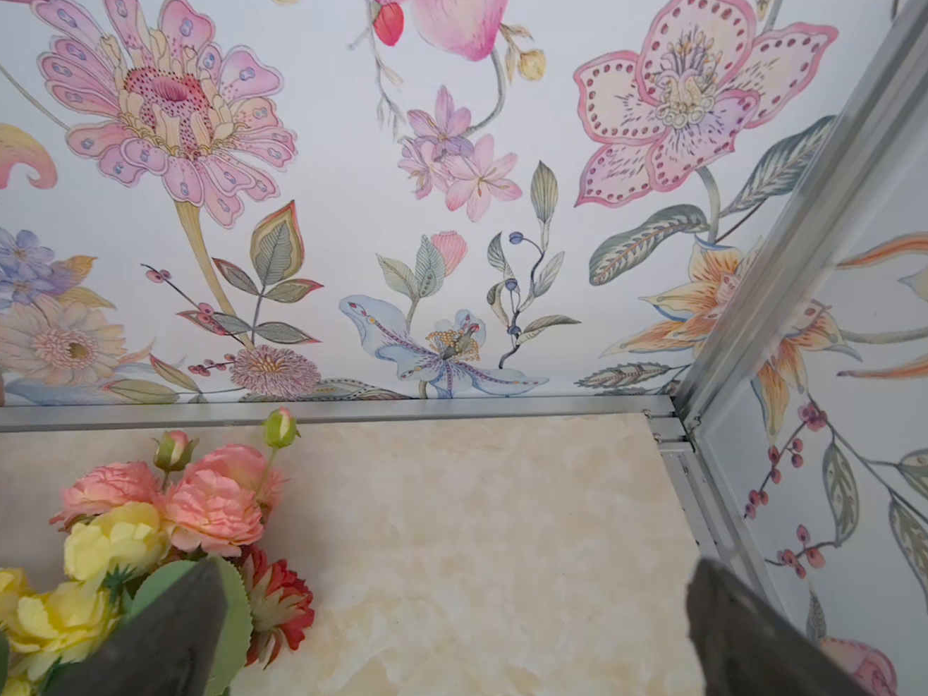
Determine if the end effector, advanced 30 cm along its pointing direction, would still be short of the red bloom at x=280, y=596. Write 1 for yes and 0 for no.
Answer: 0
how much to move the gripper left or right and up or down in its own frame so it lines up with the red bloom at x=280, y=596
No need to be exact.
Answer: left 12 cm, then down 22 cm
